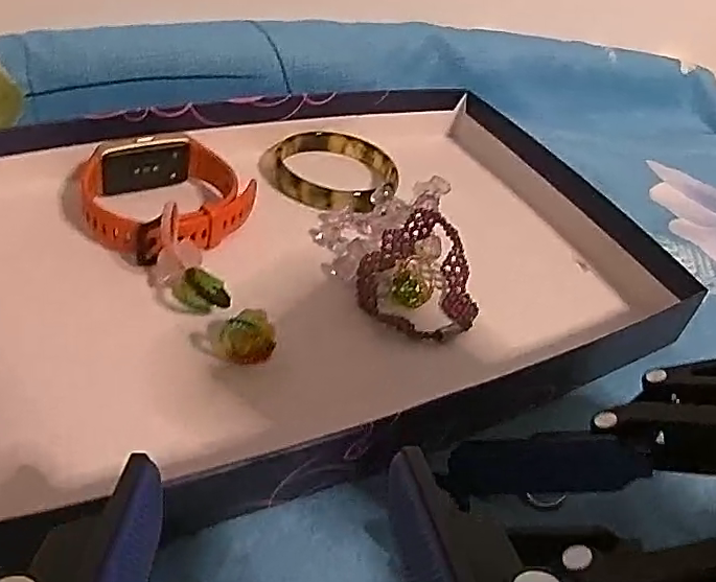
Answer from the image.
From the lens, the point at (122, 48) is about 0.314 m away.
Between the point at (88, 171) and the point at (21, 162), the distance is 0.038 m.
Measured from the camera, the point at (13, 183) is 0.249 m away.
